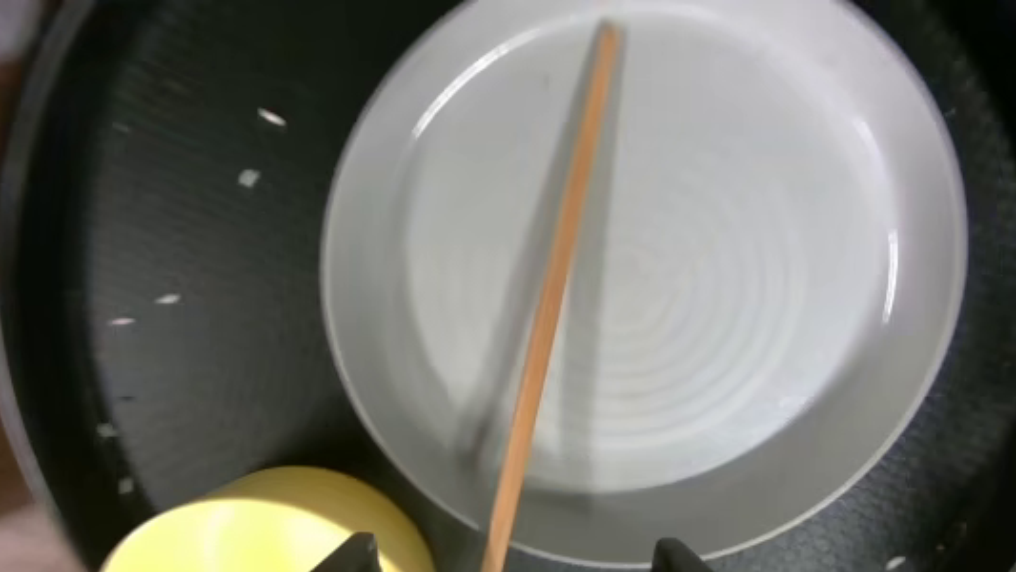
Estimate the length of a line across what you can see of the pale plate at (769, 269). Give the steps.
Physical size ≈ 18.6 cm
Opposite edges: (323, 282), (961, 282)
Size in the image = 961 - 323 = 638 px
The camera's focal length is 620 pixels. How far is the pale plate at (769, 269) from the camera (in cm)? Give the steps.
Depth = focal length * physical size / size in the image = 620 * 18.6 / 638 = 18.1 cm
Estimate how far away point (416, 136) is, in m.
0.190
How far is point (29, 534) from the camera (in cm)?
26.2
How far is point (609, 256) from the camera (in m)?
0.201
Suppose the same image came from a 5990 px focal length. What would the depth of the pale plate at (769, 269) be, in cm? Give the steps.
Depth = focal length * physical size / size in the image = 5990 * 18.6 / 638 = 174.6 cm
